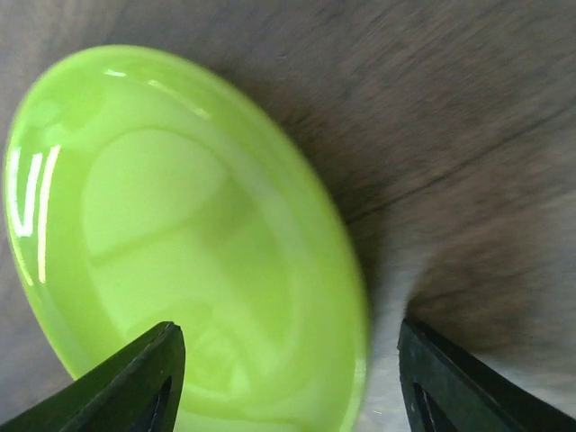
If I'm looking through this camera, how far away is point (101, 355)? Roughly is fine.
The z-distance from the camera to point (101, 355) is 6 inches.
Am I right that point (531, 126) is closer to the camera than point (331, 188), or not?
yes
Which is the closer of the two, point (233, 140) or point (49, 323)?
Between point (233, 140) and point (49, 323), the one closer to the camera is point (233, 140).
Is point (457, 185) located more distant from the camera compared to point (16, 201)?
no
